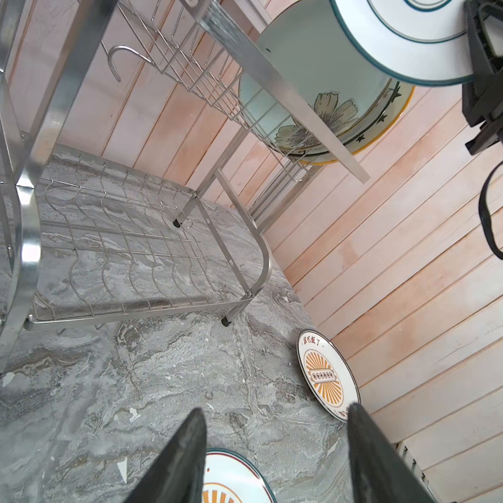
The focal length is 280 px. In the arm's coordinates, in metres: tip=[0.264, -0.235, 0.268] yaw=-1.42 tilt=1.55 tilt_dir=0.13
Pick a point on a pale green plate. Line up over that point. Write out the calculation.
Pale green plate: at (300, 52)
Spot straight below the gripper: below the image
Error right in the image: about -0.062 m
Error up in the image: about 0.318 m
Image right, in the arm's axes = (cos(yaw), sin(yaw)) = (cos(-1.42), sin(-1.42)) = (0.150, -0.989)
Image up, in the arm's axes = (-sin(yaw), cos(yaw)) = (0.989, 0.150)
Move = error right * image right + error up * image up = -0.062 * (0.150, -0.989) + 0.318 * (0.989, 0.150) = (0.305, 0.109) m
Goal = tip + move = (0.264, -0.235) + (0.305, 0.109) = (0.569, -0.126) m
Length of the move = sqrt(0.305^2 + 0.109^2) = 0.324 m
Lined up before moving (within 0.02 m)? 0.324 >= 0.02, so no
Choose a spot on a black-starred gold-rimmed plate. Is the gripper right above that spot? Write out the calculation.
Black-starred gold-rimmed plate: at (383, 117)
Spot straight below the gripper: below the image
Error right in the image: about 0.053 m
Error up in the image: about 0.303 m
Image right, in the arm's axes = (cos(yaw), sin(yaw)) = (cos(-1.42), sin(-1.42)) = (0.150, -0.989)
Image up, in the arm's axes = (-sin(yaw), cos(yaw)) = (0.989, 0.150)
Move = error right * image right + error up * image up = 0.053 * (0.150, -0.989) + 0.303 * (0.989, 0.150) = (0.308, -0.007) m
Goal = tip + move = (0.264, -0.235) + (0.308, -0.007) = (0.572, -0.242) m
Length of the move = sqrt(0.308^2 + (-0.007)^2) = 0.308 m
Lined up (within 0.02 m)? 0.308 >= 0.02, so no
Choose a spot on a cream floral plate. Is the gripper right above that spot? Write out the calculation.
Cream floral plate: at (334, 112)
Spot straight below the gripper: below the image
Error right in the image: about 0.001 m
Error up in the image: about 0.277 m
Image right, in the arm's axes = (cos(yaw), sin(yaw)) = (cos(-1.42), sin(-1.42)) = (0.150, -0.989)
Image up, in the arm's axes = (-sin(yaw), cos(yaw)) = (0.989, 0.150)
Move = error right * image right + error up * image up = 0.001 * (0.150, -0.989) + 0.277 * (0.989, 0.150) = (0.274, 0.041) m
Goal = tip + move = (0.264, -0.235) + (0.274, 0.041) = (0.538, -0.194) m
Length of the move = sqrt(0.274^2 + 0.041^2) = 0.277 m
Lined up (within 0.02 m)? 0.277 >= 0.02, so no
